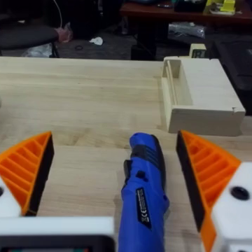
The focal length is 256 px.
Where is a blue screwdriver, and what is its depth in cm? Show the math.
Location: (144, 189)
Edge pixels: (121, 191), (165, 195)
Apparent size = √((165 − 121)² + (195 − 191)²) = 44 px
True size ≈ 5.2 cm
Depth = focal length × true size ÷ apparent size = 256 × 5.2 ÷ 44 = 30.3 cm
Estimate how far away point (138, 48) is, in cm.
155.1
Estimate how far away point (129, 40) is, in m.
3.018
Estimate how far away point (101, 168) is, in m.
0.369
